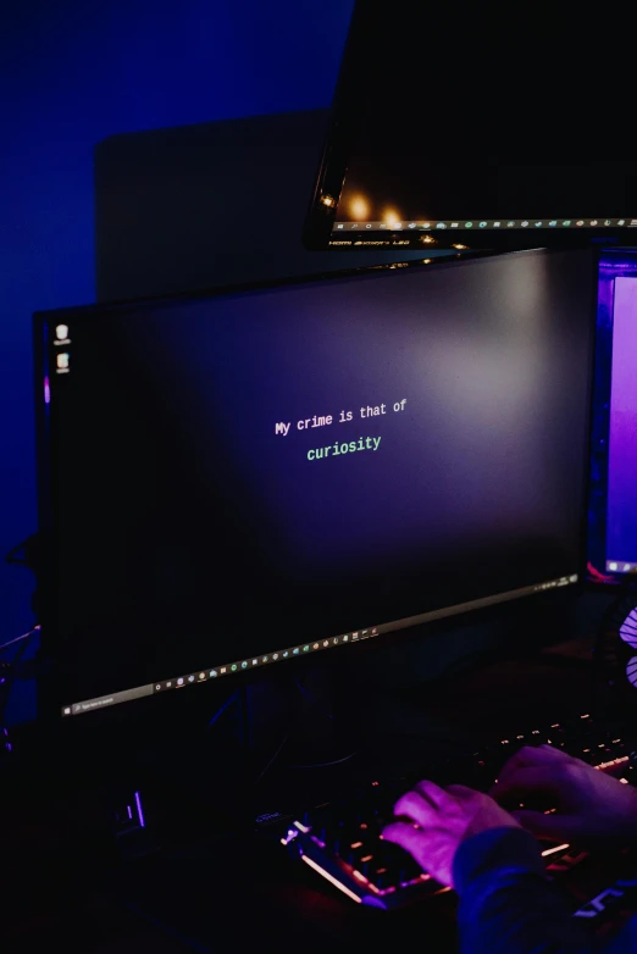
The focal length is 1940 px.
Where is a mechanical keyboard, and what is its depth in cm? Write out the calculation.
Location: (374, 804)
Endpoints: (308, 865), (620, 736)
Span in the image = sqrt((620 - 308)^2 + (865 - 736)^2) = 338 px
Real span: about 32.0 cm
Depth = focal length * real span / span in the image = 1940 * 32.0 / 338 = 183.7 cm
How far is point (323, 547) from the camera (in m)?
2.001
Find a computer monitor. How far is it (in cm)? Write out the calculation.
Location: (308, 466)
Endpoints: (44, 569), (586, 369)
Span in the image = sqrt((586 - 44)^2 + (569 - 369)^2) = 578 px
Real span: about 58.5 cm
Depth = focal length * real span / span in the image = 1940 * 58.5 / 578 = 196.3 cm
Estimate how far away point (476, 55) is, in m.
2.011
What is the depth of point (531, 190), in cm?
212.9
